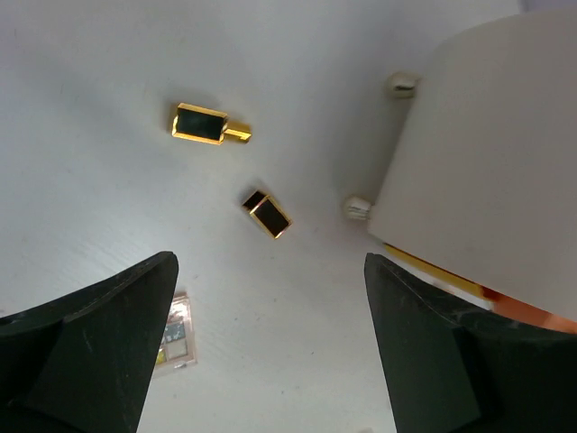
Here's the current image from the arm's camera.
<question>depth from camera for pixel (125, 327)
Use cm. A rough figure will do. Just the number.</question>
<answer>10</answer>
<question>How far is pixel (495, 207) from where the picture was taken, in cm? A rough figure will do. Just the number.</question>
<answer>20</answer>
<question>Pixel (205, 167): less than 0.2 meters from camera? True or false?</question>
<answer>False</answer>
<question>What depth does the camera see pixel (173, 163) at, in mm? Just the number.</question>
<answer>278</answer>
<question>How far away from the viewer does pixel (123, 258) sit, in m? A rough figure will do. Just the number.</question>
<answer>0.28</answer>
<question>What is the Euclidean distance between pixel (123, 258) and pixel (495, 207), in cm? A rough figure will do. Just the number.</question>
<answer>26</answer>
